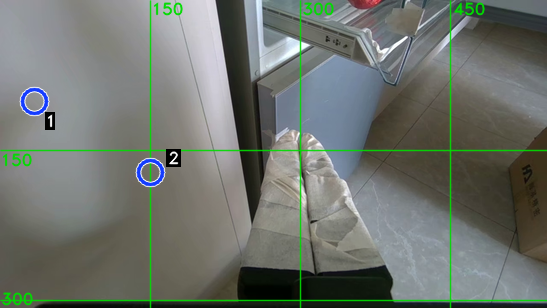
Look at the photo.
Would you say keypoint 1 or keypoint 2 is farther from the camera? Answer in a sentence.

I think keypoint 2.

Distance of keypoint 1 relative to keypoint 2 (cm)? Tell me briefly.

Looks like 20.5 centimeters.

